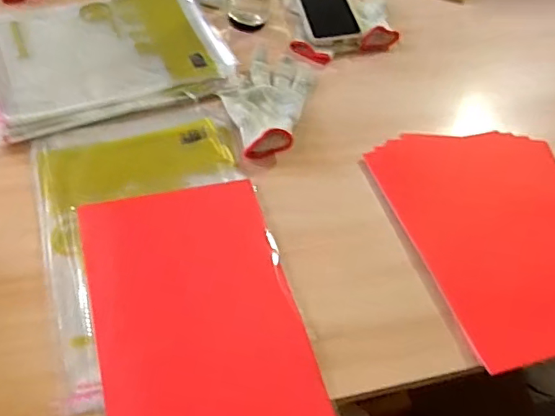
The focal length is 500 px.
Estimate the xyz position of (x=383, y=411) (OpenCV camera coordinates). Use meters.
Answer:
(0.242, 0.482, 1.224)

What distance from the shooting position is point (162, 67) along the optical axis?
69.2 cm

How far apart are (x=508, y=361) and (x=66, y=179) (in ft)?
1.733

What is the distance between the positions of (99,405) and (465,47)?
30.25 inches

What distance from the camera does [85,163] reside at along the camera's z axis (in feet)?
1.925

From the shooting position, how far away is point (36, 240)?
1.688ft

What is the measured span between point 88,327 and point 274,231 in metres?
0.234

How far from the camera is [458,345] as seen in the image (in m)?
0.552

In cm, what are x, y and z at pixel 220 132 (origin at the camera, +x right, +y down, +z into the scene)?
(-7.8, -9.8, 64.7)

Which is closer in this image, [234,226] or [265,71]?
[234,226]

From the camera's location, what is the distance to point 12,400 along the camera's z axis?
1.394 feet

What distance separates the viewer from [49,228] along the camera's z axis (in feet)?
1.725

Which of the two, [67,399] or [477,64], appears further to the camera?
[477,64]

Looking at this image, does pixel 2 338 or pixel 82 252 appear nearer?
pixel 2 338

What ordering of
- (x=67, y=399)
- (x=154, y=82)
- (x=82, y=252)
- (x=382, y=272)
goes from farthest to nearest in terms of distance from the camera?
(x=154, y=82) → (x=382, y=272) → (x=82, y=252) → (x=67, y=399)

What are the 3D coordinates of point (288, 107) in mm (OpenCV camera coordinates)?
(11, -139, 698)

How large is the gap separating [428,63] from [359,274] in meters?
0.427

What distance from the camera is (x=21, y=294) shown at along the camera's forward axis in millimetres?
477

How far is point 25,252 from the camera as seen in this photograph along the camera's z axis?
0.504 meters

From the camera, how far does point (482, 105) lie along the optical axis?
822 mm

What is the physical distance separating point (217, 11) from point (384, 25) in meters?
0.264

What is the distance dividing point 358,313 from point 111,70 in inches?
18.03

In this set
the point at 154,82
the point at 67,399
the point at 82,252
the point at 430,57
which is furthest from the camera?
the point at 430,57
